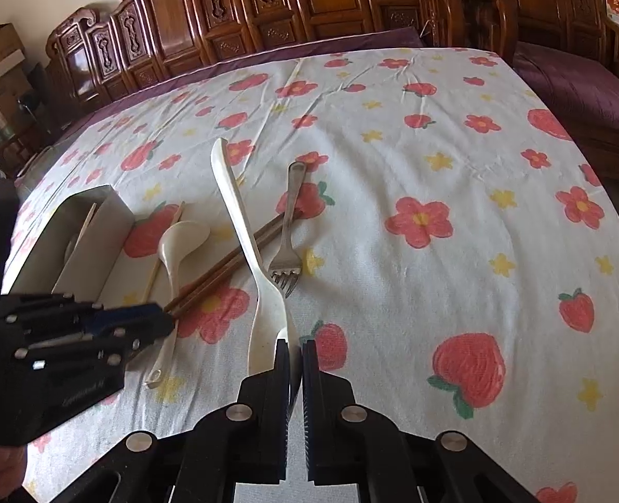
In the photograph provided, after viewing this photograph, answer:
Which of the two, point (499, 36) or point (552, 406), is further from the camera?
point (499, 36)

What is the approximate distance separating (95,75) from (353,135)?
1753mm

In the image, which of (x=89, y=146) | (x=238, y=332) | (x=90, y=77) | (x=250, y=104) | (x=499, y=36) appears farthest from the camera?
(x=90, y=77)

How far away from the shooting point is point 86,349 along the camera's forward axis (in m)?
0.128

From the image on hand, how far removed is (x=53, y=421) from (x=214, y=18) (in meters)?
1.450

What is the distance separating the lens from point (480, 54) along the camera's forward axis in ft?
1.546

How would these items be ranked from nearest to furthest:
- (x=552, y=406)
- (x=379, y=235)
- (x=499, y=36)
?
(x=552, y=406) → (x=379, y=235) → (x=499, y=36)

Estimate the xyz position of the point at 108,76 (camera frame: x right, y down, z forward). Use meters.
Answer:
(-1.045, -0.957, 1.268)

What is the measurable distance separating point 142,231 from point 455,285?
1.037 ft

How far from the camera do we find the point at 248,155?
36.3cm

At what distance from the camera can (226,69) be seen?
1.031m

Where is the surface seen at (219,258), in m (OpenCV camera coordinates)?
(-0.078, 0.005, 0.271)

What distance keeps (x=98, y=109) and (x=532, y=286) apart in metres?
1.970

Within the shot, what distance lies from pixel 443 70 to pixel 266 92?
0.970 feet

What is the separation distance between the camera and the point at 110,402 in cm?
20.1

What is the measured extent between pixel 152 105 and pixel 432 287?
72.8 cm

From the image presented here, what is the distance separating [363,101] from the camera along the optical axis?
0.395 metres

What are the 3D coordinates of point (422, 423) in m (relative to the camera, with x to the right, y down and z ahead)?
(0.066, 0.097, 0.156)

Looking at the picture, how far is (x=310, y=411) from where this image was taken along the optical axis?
81mm

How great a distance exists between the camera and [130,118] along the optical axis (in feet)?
2.083

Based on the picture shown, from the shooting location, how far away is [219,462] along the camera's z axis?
58mm

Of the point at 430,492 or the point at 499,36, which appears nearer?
the point at 430,492

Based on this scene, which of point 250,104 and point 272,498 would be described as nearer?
point 272,498
